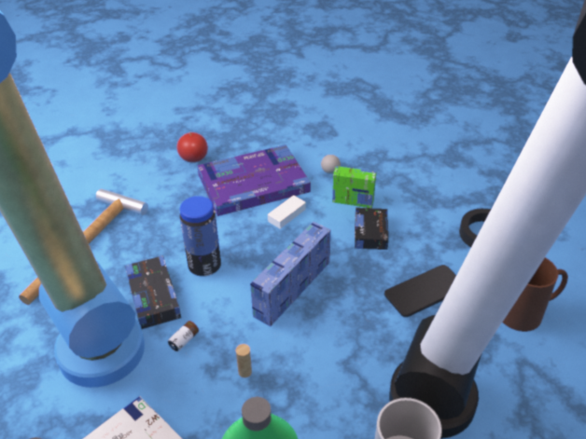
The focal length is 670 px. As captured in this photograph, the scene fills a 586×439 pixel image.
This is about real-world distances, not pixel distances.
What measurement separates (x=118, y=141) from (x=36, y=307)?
0.503 metres

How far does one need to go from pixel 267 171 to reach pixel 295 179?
2.57 inches

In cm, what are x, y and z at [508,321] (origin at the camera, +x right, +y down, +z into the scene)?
(37.0, 17.5, 113.9)

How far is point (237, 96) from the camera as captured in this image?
1704 millimetres

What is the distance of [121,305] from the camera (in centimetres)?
100.1

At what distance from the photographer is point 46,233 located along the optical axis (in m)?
0.868

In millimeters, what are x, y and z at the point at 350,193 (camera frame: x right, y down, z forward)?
(118, -54, 1365)

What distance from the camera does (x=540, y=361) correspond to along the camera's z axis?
1094 mm

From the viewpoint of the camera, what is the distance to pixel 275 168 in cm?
143.7

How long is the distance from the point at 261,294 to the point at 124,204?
418 millimetres

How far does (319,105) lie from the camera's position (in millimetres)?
1669

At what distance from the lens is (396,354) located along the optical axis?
1108 millimetres

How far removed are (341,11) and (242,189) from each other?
93.4 centimetres

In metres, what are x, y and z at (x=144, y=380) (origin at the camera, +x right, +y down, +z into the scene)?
(-0.238, 0.259, 1.079)

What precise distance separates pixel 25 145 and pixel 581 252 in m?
1.012

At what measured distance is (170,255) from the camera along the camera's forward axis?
128.5 cm

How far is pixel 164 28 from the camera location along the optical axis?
1.987 m
